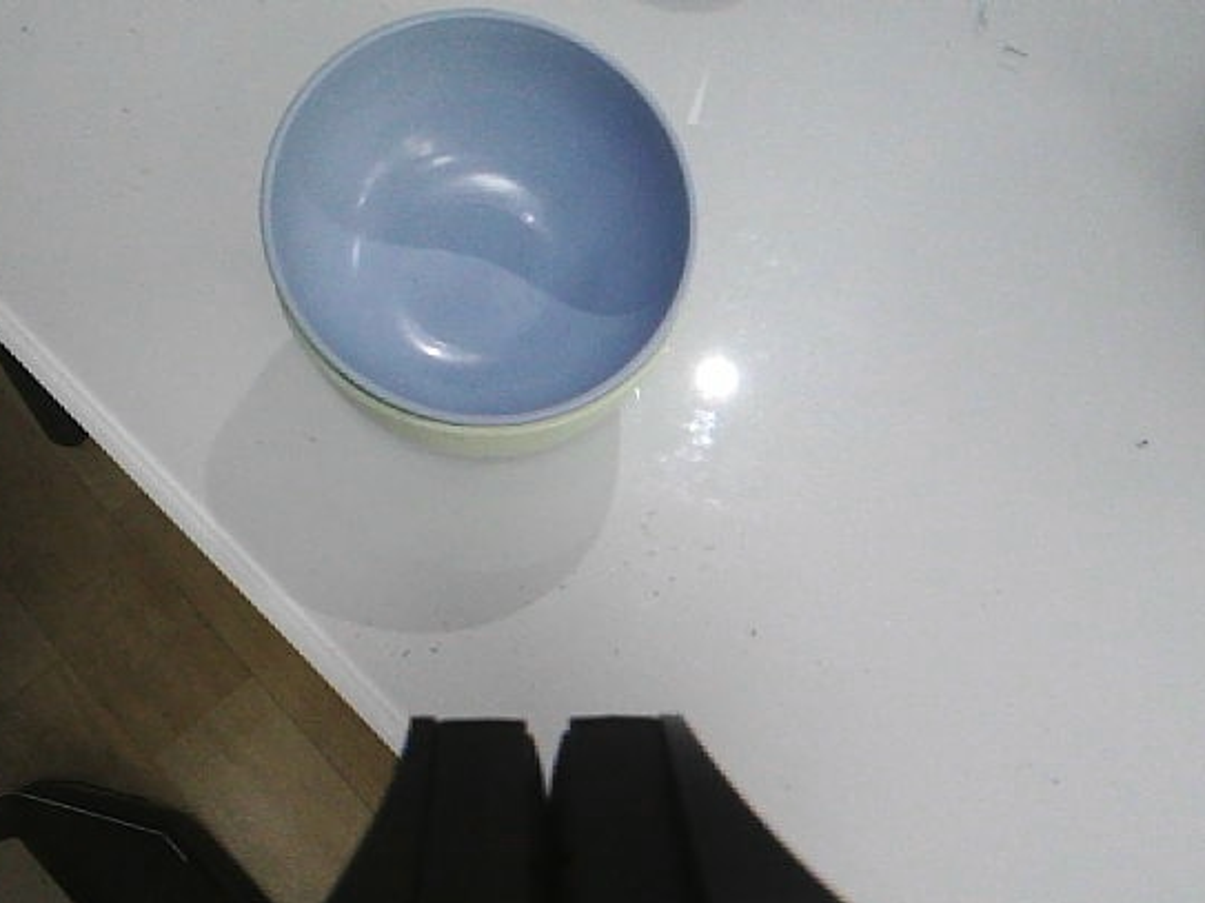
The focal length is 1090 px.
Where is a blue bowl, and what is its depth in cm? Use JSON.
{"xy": [478, 205], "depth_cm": 39.0}
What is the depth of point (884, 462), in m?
0.395
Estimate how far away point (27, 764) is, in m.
1.004
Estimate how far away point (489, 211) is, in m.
0.390
